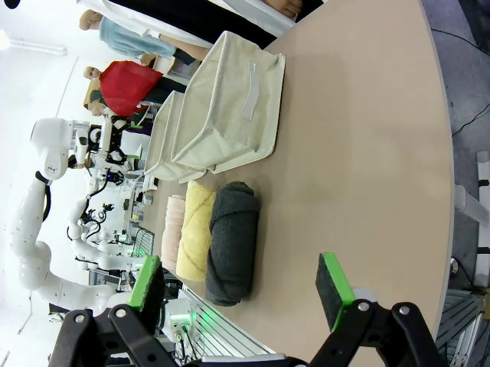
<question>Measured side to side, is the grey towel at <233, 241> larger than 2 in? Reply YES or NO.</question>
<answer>YES</answer>
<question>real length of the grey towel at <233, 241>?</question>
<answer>about 21.7 cm</answer>
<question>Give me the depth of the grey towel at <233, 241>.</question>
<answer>about 44.8 cm</answer>
